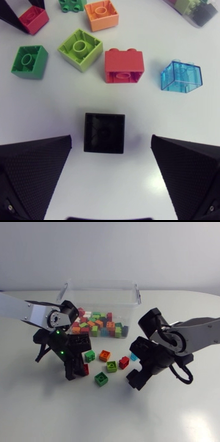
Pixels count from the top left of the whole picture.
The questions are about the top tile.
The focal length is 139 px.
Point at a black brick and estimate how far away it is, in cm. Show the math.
Position in the image: (104, 133)
Edges: (84, 132), (123, 134)
Size in pixels = sqrt((123 - 84)^2 + (134 - 132)^2) = 39 px
True size ≈ 3.1 cm
Depth = focal length * true size / size in pixels = 139 * 3.1 / 39 = 11.0 cm
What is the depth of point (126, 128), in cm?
13.1
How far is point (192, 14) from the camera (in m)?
0.141
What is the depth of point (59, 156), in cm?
8.5
